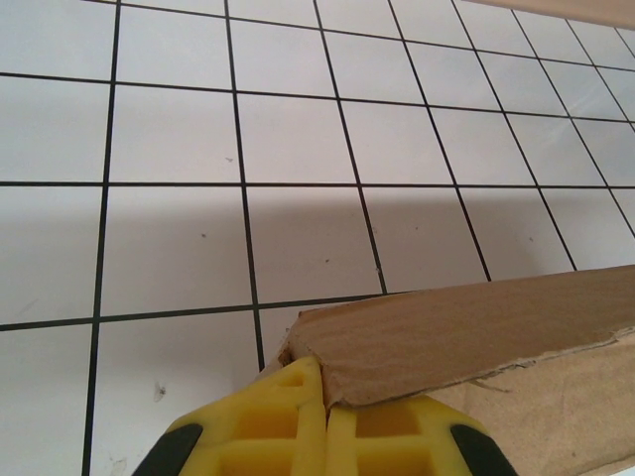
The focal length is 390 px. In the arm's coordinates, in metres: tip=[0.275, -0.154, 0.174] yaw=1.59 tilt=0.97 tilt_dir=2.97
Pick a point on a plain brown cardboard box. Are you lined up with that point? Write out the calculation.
Plain brown cardboard box: pixel (532, 356)
Where the gripper would land if lowered vertically: (242, 419)
Offset right in the image ≈ 0.050 m
Offset up in the image ≈ 0.006 m
Image right, in the arm's axes = (cos(yaw), sin(yaw)) = (cos(1.59), sin(1.59)) = (-0.019, 1.000)
Image up, in the arm's axes = (-sin(yaw), cos(yaw)) = (-1.000, -0.019)
Move = offset right * image right + offset up * image up = 0.050 * (-0.019, 1.000) + 0.006 * (-1.000, -0.019) = (-0.007, 0.050) m
Target = tip + move = (0.275, -0.154) + (-0.007, 0.050) = (0.268, -0.104) m
Length of the move = sqrt((-0.007)^2 + 0.050^2) = 0.050 m
Lined up (within 0.02 m)? 0.050 >= 0.02, so no
